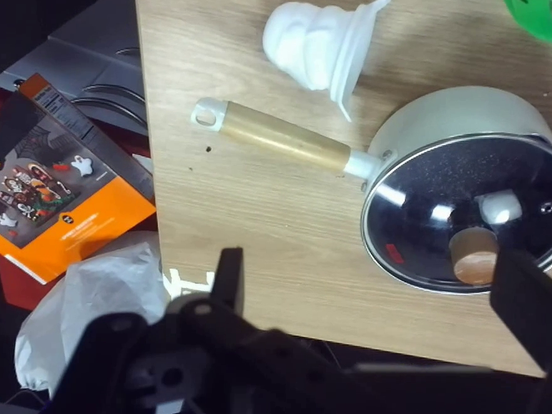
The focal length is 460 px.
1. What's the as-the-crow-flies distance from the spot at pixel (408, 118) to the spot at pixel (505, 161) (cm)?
About 8.2 centimetres
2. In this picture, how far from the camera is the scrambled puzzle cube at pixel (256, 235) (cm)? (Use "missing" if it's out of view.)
missing
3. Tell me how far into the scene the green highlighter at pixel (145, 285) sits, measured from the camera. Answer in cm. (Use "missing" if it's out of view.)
missing
